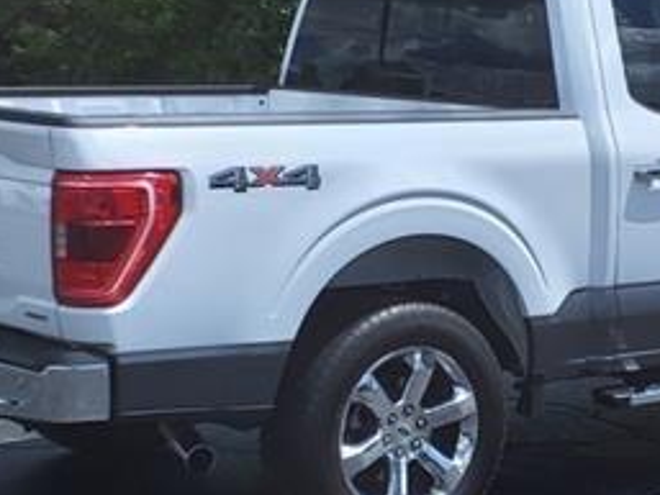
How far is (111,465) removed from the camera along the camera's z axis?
21.7 ft

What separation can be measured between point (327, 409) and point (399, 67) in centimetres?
176

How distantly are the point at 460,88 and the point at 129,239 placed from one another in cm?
178

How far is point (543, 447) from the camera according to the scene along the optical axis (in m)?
6.74

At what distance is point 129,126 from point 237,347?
71 centimetres

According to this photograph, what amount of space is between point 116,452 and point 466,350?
1.93 m

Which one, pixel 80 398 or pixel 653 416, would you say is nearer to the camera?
pixel 80 398

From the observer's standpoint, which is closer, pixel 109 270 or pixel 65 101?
pixel 109 270

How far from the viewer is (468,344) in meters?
5.26

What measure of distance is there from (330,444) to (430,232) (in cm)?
71

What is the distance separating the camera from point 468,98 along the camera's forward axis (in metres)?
5.96

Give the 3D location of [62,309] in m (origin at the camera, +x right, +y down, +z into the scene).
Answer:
(-0.73, 0.17, 4.70)

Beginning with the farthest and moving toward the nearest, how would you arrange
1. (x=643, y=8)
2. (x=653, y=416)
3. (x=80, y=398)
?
(x=653, y=416), (x=643, y=8), (x=80, y=398)

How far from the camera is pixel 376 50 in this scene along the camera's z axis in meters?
6.43

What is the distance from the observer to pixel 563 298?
548 cm

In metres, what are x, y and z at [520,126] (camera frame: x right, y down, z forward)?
(0.61, -0.39, 5.38)

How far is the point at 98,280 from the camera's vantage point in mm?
4656

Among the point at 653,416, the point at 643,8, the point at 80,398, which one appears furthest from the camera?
the point at 653,416

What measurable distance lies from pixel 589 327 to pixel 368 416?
0.85 meters

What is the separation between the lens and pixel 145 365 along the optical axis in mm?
4733

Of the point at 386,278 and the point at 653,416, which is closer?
the point at 386,278

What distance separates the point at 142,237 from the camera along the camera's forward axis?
4.65 m

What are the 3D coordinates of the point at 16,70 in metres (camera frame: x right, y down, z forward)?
(-4.15, -2.36, 22.85)
